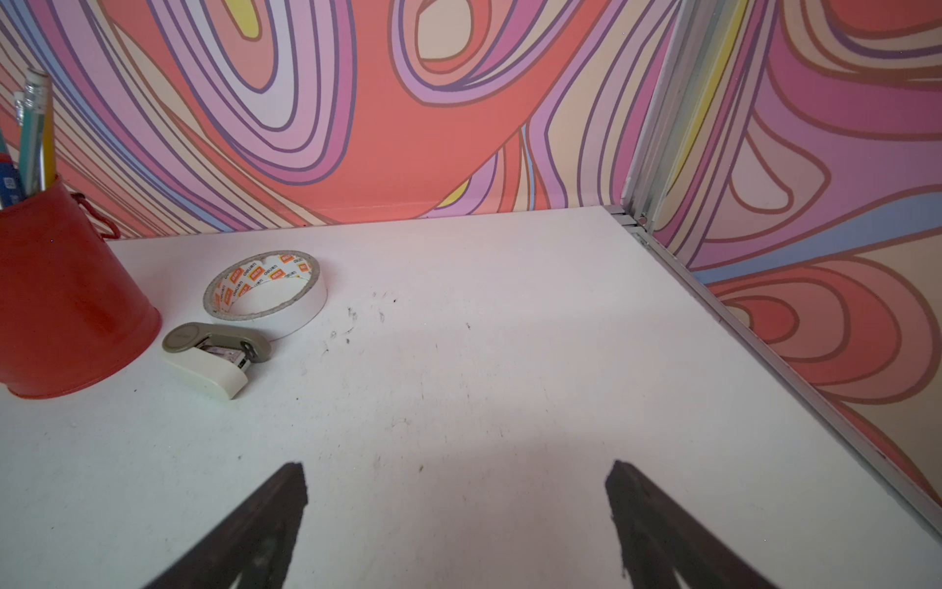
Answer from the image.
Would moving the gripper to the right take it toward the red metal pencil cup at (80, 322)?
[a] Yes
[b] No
[b]
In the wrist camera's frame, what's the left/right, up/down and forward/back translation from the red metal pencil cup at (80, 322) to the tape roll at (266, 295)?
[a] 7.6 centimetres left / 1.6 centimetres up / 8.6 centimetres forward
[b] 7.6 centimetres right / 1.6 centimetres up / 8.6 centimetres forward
[b]
